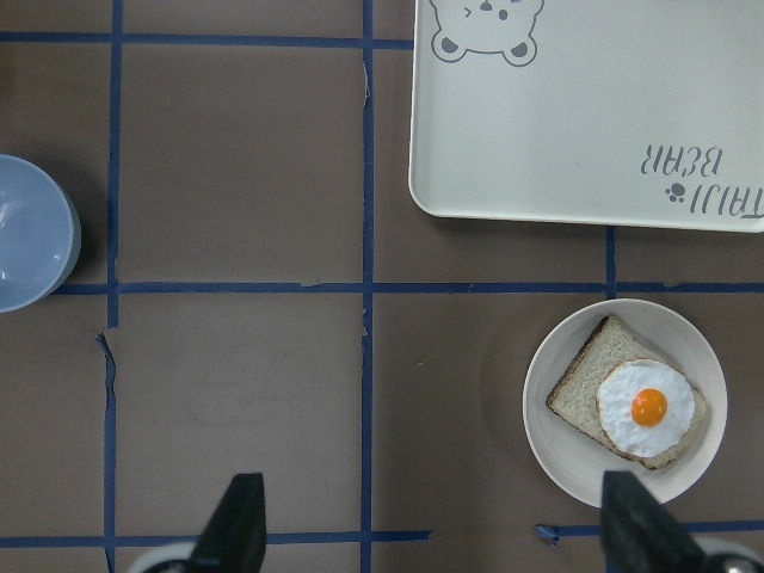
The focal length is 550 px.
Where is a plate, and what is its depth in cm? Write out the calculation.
Location: (571, 458)
Endpoints: (522, 409), (726, 394)
Span in the image = √((726 − 522)² + (409 − 394)²) = 205 px
Actual span ≈ 19.7 cm
Depth = focal length × actual span ÷ span in the image = 550 × 19.7 ÷ 205 = 52.9 cm
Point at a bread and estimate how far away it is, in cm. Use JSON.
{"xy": [611, 345], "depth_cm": 52.4}
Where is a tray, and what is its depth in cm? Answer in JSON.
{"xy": [609, 112], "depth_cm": 54.9}
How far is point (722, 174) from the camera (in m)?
0.554
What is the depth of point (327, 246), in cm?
53.3
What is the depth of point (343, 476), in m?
0.528
